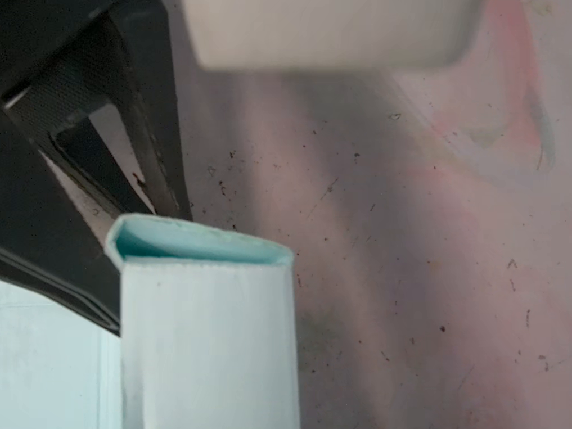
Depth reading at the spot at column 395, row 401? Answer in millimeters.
205 mm
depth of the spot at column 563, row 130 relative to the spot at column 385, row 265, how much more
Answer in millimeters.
79 mm
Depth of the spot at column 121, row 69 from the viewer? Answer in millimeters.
92 mm
